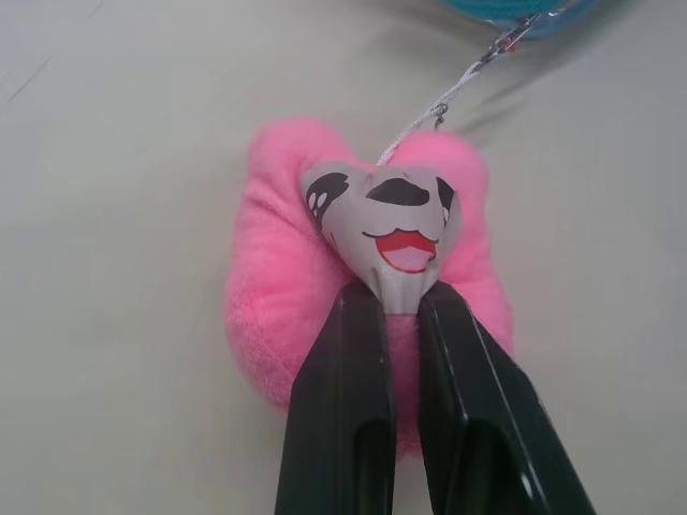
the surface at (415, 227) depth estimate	8.2 cm
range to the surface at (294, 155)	11.0 cm
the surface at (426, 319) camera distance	7.2 cm
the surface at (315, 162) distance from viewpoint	10.9 cm
